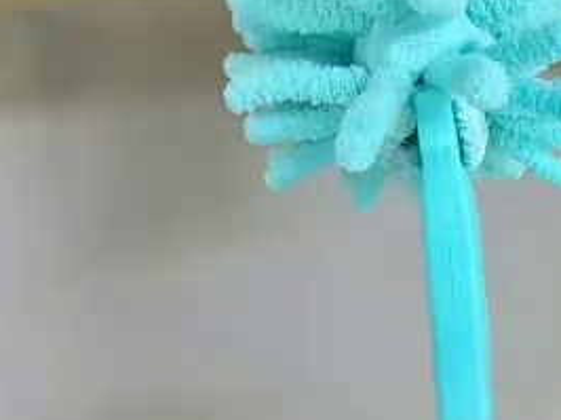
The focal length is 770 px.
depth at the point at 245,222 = 0.354 meters
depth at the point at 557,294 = 0.403 meters
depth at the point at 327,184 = 0.367 meters
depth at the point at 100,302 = 0.329 meters
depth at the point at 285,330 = 0.354 meters
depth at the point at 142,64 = 0.345 meters
